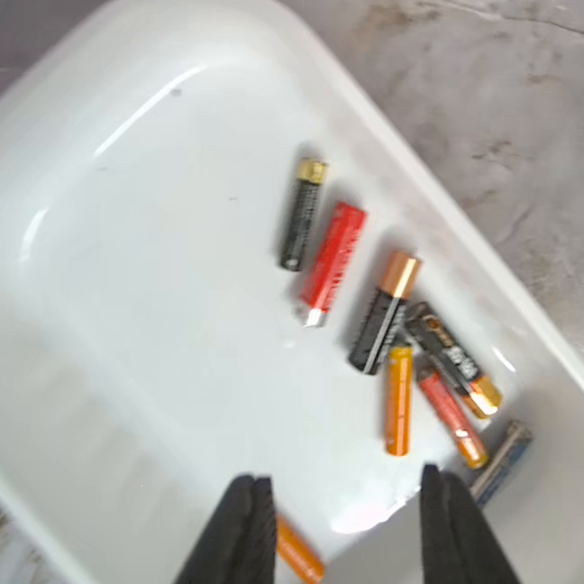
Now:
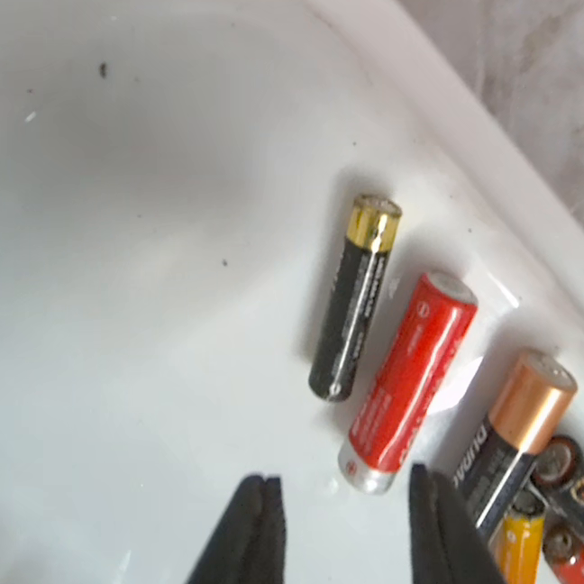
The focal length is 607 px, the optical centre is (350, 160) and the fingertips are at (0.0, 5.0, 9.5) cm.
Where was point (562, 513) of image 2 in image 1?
[418, 339]
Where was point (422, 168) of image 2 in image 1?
[340, 142]
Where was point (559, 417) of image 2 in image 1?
[415, 277]
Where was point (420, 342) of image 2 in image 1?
[338, 231]
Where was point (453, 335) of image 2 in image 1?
[356, 228]
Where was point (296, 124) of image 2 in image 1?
[274, 119]
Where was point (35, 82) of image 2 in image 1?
[139, 99]
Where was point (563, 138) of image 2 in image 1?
[411, 131]
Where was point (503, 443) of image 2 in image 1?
[385, 294]
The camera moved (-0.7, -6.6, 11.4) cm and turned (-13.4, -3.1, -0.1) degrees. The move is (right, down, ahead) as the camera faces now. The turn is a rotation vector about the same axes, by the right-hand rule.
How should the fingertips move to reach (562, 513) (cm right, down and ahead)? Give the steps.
Match in image 1: (418, 339)
Lens distortion: small
Corrected for the turn = (418, 339) rotated by (13.4, 3.1, 0.1) degrees = (448, 193)
Parallax in y = 193 − 513 = -320 px
Pixels from centre = 193 − 160 = 33 px
Depth = (focal length × move down − pixels from centre × move ahead) ÷ parallax = (607 × (-6.6) − 33 × 11.4) ÷ (-320) = (-4006.2 − 376.2) ÷ (-320) = -4382.4 ÷ (-320) = 13.7 cm
Right of the camera ≈ 4.8 cm
Down from the camera ≈ 7.4 cm
From the fingertips = (right, down, depth) − fingertips = (4.8, 7.4, 13.7) − (0.0, 5.0, 9.5) = (4.8, 2.4, 4.2) cm
Is that point where the fingertips would close? no
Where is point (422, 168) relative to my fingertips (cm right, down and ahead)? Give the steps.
Match in image 1: (340, 142)
Lens distortion: small
Corrected for the turn = (340, 142) rotated by (13.4, 3.1, 0.1) degrees = (373, -4)
Parallax in y = -4 − 168 = -172 px
Pixels from centre = -4 − 160 = -164 px
Depth = (focal length × move down − pixels from centre × move ahead) ÷ parallax = (607 × (-6.6) − (-164) × 11.4) ÷ (-172) = (-4006.2 − (-1869.6)) ÷ (-172) = -2136.6 ÷ (-172) = 12.4 cm
Right of the camera = (x − centre x) × depth ÷ focal length = (422 − 350) × 12.4 ÷ 607 = 1.5 cm
Down from the camera = (y − centre y) × depth ÷ focal length = (168 − 160) × 12.4 ÷ 607 = 0.2 cm
From the fingertips = (right, down, depth) − fingertips = (1.5, 0.2, 12.4) − (0.0, 5.0, 9.5) = (1.5, -4.8, 2.9) cm
Is that point where the fingertips would close? no
